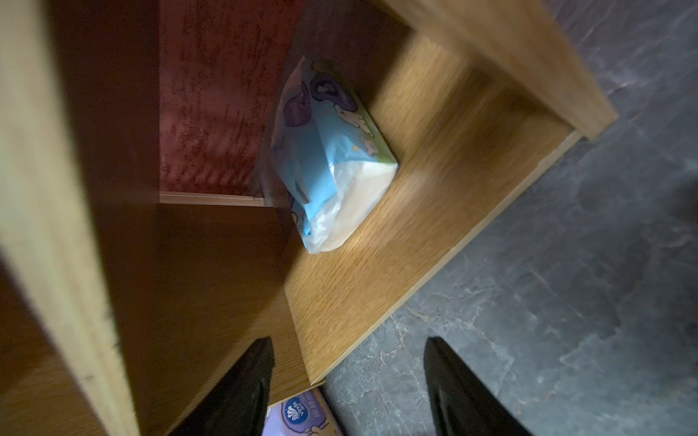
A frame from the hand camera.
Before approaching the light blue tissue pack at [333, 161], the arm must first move 0.8 centimetres to the left and 4.8 centimetres up.
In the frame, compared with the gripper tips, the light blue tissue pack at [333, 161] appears higher.
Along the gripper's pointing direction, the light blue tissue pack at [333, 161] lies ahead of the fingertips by 8.6 centimetres.
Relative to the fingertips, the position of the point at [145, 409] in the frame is lower.
